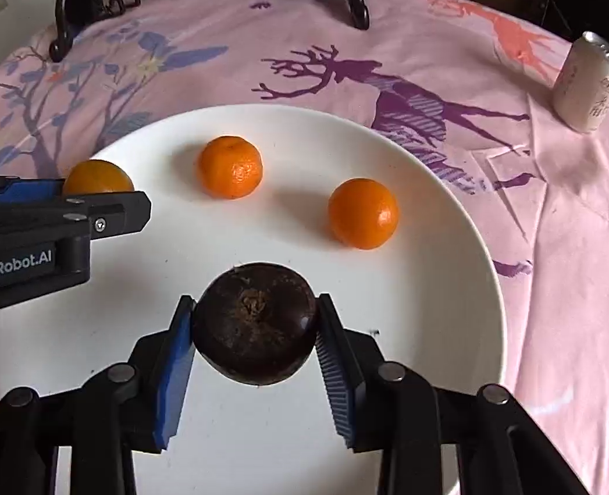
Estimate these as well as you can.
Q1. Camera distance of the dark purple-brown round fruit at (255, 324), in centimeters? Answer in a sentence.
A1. By my estimate, the dark purple-brown round fruit at (255, 324) is 10.7 cm from the camera.

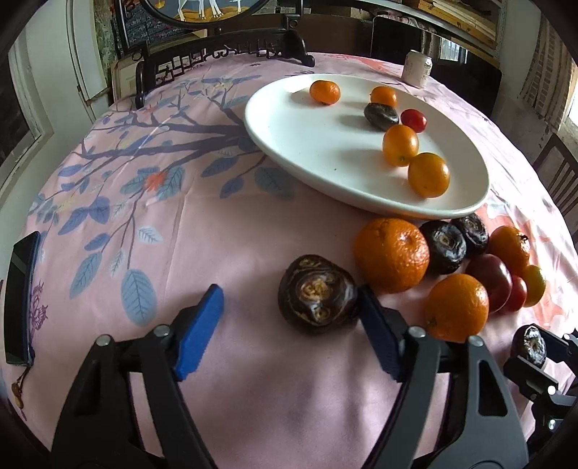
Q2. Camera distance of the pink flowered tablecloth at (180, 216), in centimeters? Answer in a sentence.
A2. By my estimate, the pink flowered tablecloth at (180, 216) is 15.0 cm from the camera.

